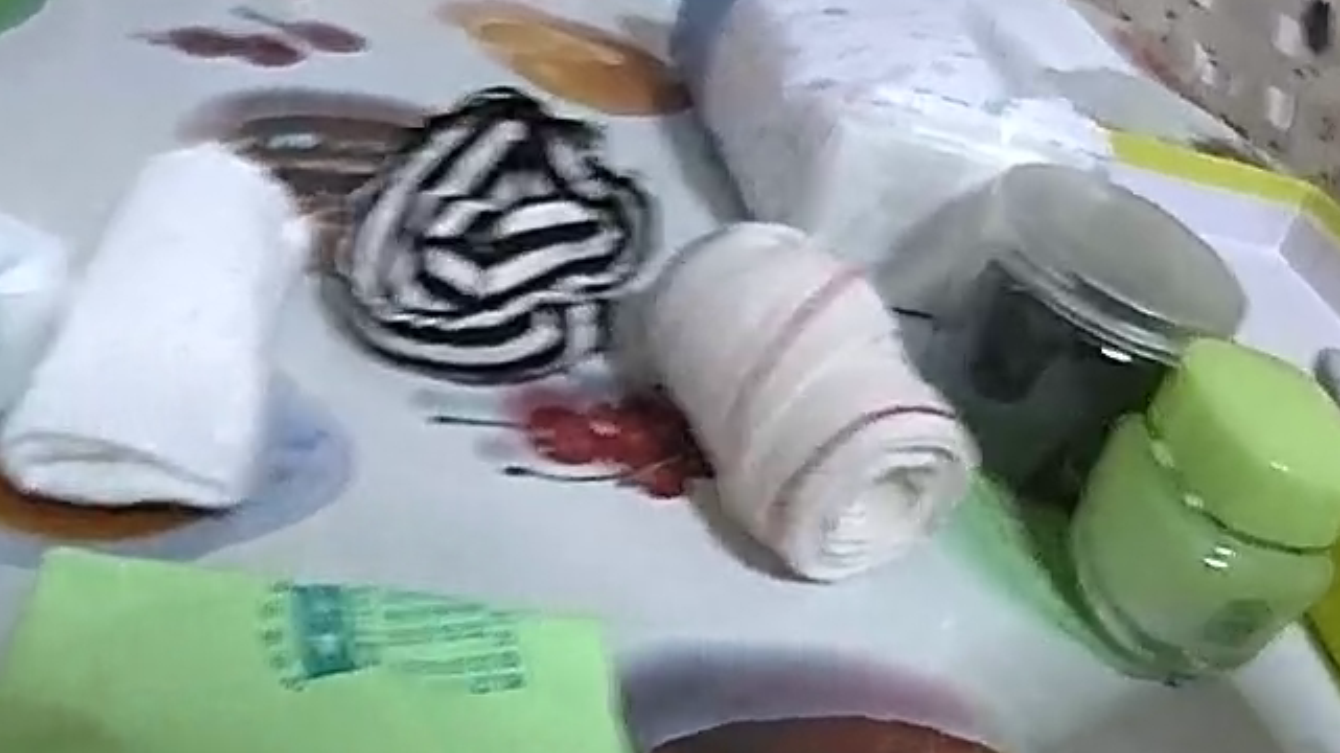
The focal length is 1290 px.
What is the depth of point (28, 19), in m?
0.375
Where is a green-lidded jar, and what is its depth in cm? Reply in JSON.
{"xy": [1223, 496], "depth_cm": 22.9}
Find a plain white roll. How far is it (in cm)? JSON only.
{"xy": [839, 459], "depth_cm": 23.2}
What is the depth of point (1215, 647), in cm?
24.8
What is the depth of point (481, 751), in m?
0.206
